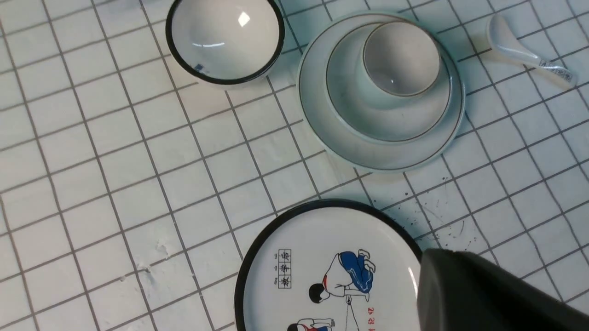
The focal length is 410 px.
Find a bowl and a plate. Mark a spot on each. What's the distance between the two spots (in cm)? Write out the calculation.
Bowl: pixel (223, 32), depth ≈ 43.2 cm
Plate: pixel (328, 277), depth ≈ 40.6 cm
Offset in the image plane ≈ 27.0 cm
Depth offset = 43.2 - 40.6 = 2.6 cm
Straight-line distance = √(offset in the image plane² + depth offset²) = √(27.0² + 2.6²) = 27.1 cm
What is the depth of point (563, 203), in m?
0.454
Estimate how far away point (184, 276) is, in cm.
39.8
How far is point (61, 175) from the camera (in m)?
0.408
